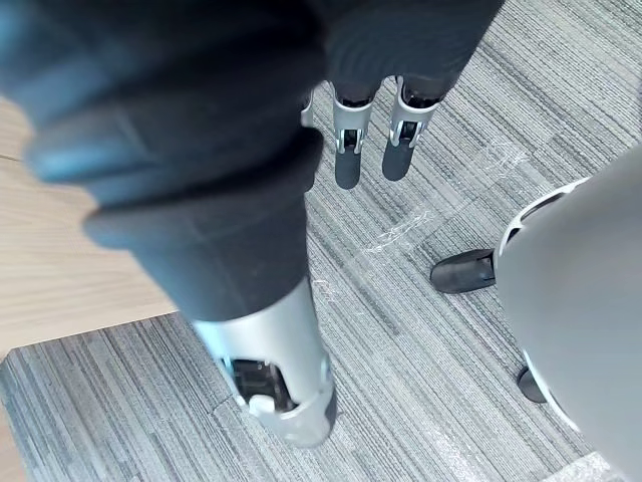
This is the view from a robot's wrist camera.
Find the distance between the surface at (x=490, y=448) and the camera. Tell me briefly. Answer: The z-distance from the camera to the surface at (x=490, y=448) is 21.4 inches.
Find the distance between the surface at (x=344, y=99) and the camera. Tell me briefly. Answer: The z-distance from the camera to the surface at (x=344, y=99) is 4.8 inches.
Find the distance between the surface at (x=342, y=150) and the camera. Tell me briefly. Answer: The z-distance from the camera to the surface at (x=342, y=150) is 6.1 inches.
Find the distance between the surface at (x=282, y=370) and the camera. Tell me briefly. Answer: The z-distance from the camera to the surface at (x=282, y=370) is 2.5 inches.
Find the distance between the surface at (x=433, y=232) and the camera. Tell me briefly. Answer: The z-distance from the camera to the surface at (x=433, y=232) is 23.1 inches.
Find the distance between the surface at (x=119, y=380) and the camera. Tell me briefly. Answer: The z-distance from the camera to the surface at (x=119, y=380) is 33.9 inches.
